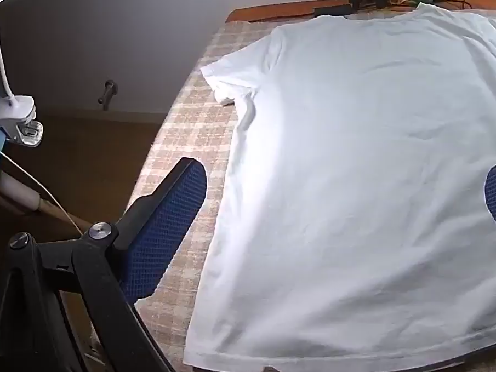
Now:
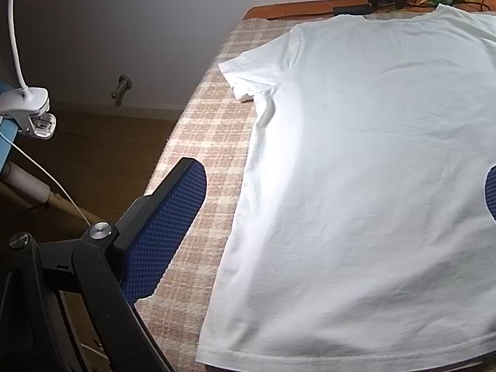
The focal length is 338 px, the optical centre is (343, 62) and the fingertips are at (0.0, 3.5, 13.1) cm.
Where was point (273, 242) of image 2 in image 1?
[255, 245]
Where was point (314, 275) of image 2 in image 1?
[296, 276]
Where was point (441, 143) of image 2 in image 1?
[421, 143]
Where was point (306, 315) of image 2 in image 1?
[289, 316]
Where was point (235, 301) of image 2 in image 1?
[220, 303]
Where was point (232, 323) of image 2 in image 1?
[217, 325]
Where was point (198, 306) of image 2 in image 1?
[184, 309]
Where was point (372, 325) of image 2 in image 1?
[354, 325]
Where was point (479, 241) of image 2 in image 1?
[459, 241]
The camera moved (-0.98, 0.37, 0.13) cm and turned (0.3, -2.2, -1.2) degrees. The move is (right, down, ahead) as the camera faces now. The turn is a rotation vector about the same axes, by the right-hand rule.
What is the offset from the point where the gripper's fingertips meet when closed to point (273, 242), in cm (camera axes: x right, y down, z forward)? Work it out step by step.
Match in image 1: (255, 245)
Lens distortion: too large to triangulate
Depth ≈ 25.7 cm
Right of the camera ≈ -6.0 cm
Down from the camera ≈ 15.6 cm
From the fingertips = (right, down, depth) - fingertips = (-6.0, 15.6, 25.7) - (0.0, 3.5, 13.1) = (-6.0, 12.1, 12.6) cm
Between the fingers? no
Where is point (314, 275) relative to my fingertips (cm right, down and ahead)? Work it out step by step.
Match in image 1: (296, 276)
Lens distortion: too large to triangulate
Depth ≈ 23.3 cm
Right of the camera ≈ -2.3 cm
Down from the camera ≈ 17.2 cm
From the fingertips = (right, down, depth) - fingertips = (-2.3, 17.2, 23.3) - (0.0, 3.5, 13.1) = (-2.3, 13.7, 10.2) cm
Between the fingers? no
